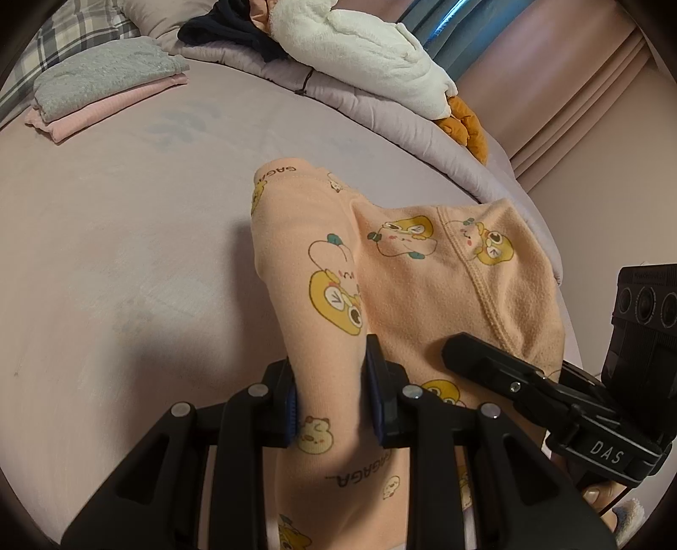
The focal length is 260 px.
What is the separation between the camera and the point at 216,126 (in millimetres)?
264

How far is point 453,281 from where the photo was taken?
0.138 m

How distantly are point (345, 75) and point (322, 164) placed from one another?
11.52 inches

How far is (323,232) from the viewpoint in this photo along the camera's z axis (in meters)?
0.123

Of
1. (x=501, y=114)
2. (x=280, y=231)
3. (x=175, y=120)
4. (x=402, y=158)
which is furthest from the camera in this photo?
(x=501, y=114)

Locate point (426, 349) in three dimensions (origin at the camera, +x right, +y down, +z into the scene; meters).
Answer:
(0.047, 0.040, 0.128)

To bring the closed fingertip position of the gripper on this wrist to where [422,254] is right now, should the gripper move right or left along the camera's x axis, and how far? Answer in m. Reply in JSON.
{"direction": "right", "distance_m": 0.050}

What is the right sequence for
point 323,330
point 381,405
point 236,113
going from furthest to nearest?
point 236,113 > point 323,330 > point 381,405

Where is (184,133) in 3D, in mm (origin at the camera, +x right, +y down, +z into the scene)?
(-180, -166, 233)

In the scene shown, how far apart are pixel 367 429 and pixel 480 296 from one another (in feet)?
0.318

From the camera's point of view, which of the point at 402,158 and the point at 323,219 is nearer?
the point at 323,219

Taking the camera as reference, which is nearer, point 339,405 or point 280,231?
point 339,405

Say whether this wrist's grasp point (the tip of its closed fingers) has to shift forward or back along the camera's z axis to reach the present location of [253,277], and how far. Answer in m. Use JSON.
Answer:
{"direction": "forward", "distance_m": 0.058}

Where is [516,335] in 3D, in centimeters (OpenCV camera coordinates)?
(10.6, 3.6, 12.5)

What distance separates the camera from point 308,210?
0.428ft

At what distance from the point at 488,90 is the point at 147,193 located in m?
1.463

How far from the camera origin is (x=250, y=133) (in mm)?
288

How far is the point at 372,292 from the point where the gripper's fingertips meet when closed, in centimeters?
3.4

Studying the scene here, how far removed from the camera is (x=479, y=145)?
58.8 centimetres

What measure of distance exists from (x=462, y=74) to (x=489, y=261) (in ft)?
4.290

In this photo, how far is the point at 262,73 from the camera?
0.422m

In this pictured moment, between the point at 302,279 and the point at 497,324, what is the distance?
111 mm

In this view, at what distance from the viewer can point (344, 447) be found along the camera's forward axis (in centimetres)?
7.3

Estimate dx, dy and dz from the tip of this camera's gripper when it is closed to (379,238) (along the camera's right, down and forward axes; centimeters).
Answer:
(2.5, -5.6, 2.6)

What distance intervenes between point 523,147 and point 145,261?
5.621 feet

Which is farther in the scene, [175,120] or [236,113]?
[236,113]

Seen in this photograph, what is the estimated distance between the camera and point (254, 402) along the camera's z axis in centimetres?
6.9
